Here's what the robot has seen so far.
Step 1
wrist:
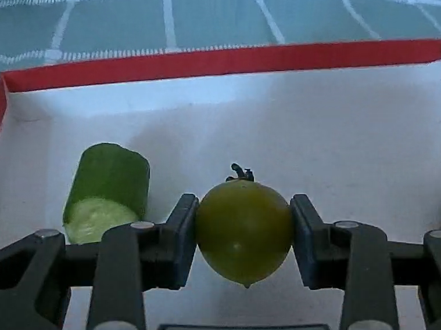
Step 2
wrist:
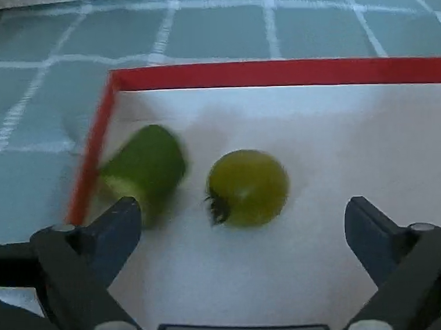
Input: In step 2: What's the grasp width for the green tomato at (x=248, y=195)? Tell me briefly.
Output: The real width of the green tomato at (x=248, y=195) is roughly 34 mm.
